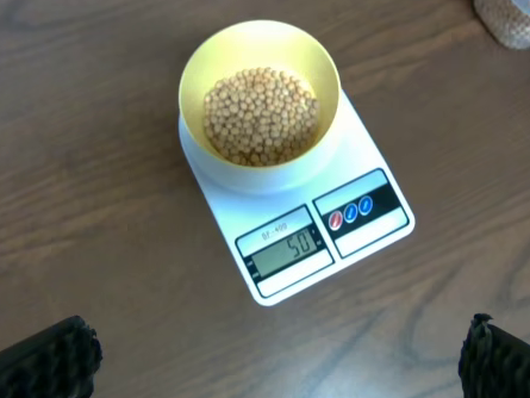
Q1. Please give the horizontal and the vertical move that line up the jaws with the round pale yellow bowl near column 257, row 43.
A1. Adjust 0.8 inches left and 2.2 inches up.

Q2. Is my end effector aligned on the white scale near column 301, row 231 inside 1.4 inches? True or false?
A2. False

Q3. How much approach distance remains between the fingertips and the round pale yellow bowl near column 257, row 43?
A3. That'd be 10.4 inches.

